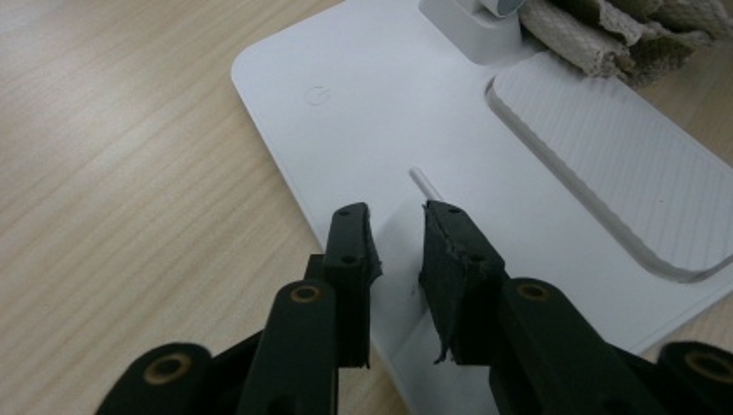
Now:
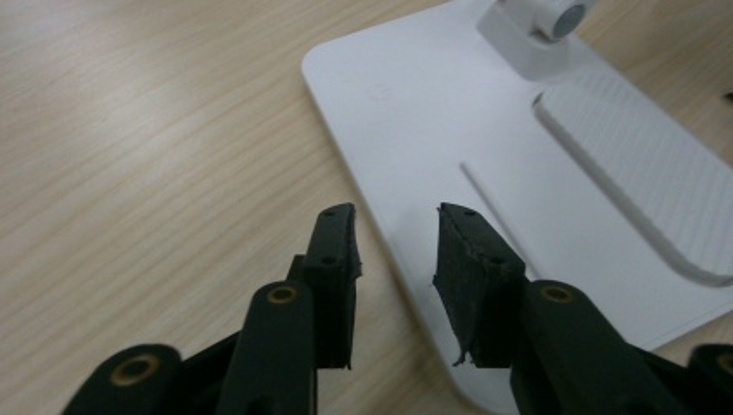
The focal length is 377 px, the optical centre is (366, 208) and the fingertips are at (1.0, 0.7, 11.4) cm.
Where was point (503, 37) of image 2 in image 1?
[447, 16]
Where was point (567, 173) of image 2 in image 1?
[527, 168]
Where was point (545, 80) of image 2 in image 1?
[495, 62]
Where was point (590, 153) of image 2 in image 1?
[549, 143]
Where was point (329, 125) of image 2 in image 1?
[265, 139]
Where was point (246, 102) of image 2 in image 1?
[178, 120]
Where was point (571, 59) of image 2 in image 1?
[519, 37]
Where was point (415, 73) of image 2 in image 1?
[355, 68]
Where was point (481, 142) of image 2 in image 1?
[432, 140]
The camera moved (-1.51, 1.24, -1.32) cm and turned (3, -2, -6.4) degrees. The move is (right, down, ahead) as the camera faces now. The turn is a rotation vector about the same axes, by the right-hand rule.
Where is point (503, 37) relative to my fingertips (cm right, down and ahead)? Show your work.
In image 1: (447, 16)
Lens distortion: small
Corrected for the turn = (447, 16) rotated by (-3, 2, 6.4) degrees = (478, 49)
Disparity in x = 478 - 503 = -25 px
Pixels from centre = 478 - 366 = 112 px
Depth = (focal length * move right - pixels from centre * move ahead) / disparity = (377 * (-1.51) - 112 * (-1.32)) / (-25) = (-569.27 - (-147.84)) / (-25) = -421.43 / (-25) = 16.9 cm
Right of the camera = (x - centre x) * depth / focal length = (503 - 366) * 16.9 / 377 = 6.1 cm
Down from the camera = (y - centre y) * depth / focal length = (37 - 208) * 16.9 / 377 = -7.7 cm
From the fingertips = (right, down, depth) - fingertips = (6.1, -7.7, 16.9) - (1.0, 0.7, 11.4) = (5.1, -8.4, 5.5) cm
Would closing now pinch that exact spot? no
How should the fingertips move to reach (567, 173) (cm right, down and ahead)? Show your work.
In image 1: (527, 168)
Lens distortion: small
Corrected for the turn = (527, 168) rotated by (-3, 2, 6.4) degrees = (545, 206)
Disparity in y = 206 - 173 = 33 px
Pixels from centre = 206 - 208 = -2 px
Depth = (focal length * move down - pixels from centre * move ahead) / disparity = (377 * 1.24 - (-2) * (-1.32)) / 33 = (467.48 - 2.64) / 33 = 464.84 / 33 = 14.1 cm
Right of the camera = (x - centre x) * depth / focal length = (567 - 366) * 14.1 / 377 = 7.5 cm
Down from the camera = (y - centre y) * depth / focal length = (173 - 208) * 14.1 / 377 = -1.3 cm
From the fingertips = (right, down, depth) - fingertips = (7.5, -1.3, 14.1) - (1.0, 0.7, 11.4) = (6.5, -2.0, 2.7) cm
Would closing now pinch that exact spot? no
